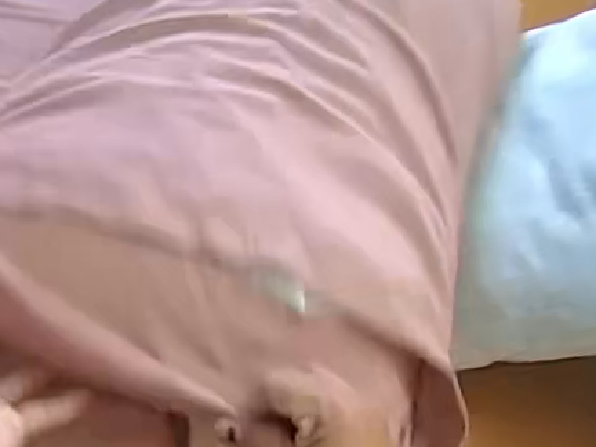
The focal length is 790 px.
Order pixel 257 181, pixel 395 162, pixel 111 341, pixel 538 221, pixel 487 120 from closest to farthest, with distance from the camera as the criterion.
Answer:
pixel 111 341 < pixel 257 181 < pixel 395 162 < pixel 538 221 < pixel 487 120

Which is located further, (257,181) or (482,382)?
(482,382)

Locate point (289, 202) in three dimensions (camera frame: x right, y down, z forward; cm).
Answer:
(-0.7, -1.4, 54.4)

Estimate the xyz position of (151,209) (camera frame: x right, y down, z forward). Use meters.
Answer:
(-0.097, -0.010, 0.513)

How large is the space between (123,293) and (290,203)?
0.129 meters

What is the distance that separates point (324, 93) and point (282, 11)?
3.61 inches

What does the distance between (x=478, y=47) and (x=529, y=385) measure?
0.322m

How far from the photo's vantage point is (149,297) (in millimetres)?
502

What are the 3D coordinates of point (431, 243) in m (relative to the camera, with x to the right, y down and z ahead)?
(0.096, 0.015, 0.584)

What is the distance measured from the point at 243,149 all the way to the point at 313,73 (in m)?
0.118

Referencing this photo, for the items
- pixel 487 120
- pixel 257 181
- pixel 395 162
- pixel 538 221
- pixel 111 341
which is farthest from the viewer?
pixel 487 120

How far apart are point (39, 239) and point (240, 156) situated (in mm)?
153

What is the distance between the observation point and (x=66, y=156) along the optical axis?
52.7cm

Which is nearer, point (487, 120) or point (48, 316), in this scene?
point (48, 316)

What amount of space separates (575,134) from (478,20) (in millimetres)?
157

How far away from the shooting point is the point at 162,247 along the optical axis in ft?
1.664

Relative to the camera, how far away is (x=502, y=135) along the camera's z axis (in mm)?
753

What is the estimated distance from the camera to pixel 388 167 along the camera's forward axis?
0.609m

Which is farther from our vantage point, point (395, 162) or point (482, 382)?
point (482, 382)

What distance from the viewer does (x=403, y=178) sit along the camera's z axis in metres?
0.609

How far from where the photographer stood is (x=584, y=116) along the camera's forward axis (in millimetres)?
703

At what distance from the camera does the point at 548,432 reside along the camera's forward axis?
69.6cm

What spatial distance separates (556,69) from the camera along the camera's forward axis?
75.5cm
